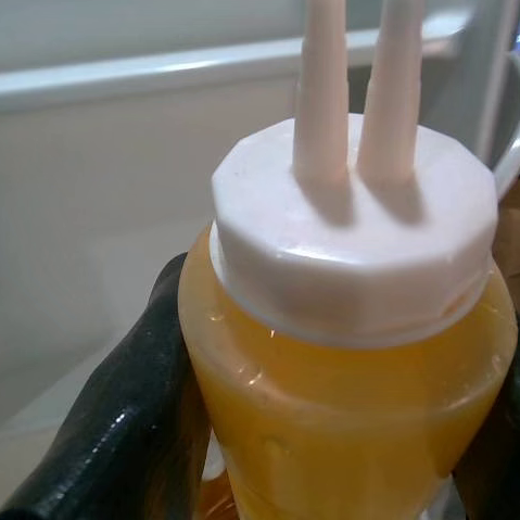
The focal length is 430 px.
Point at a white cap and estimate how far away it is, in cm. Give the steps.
Position in the image: (294, 227)
Edge pixels: (215, 223), (493, 232)
Apparent size = √((493 - 215)² + (232 - 223)²) = 278 px
Real size ≈ 3.7 cm
Distance = focal length · real size / apparent size = 430 · 3.7 / 278 = 5.7 cm
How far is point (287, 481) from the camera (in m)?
0.064
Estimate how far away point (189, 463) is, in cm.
6.4
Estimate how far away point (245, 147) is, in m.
0.065
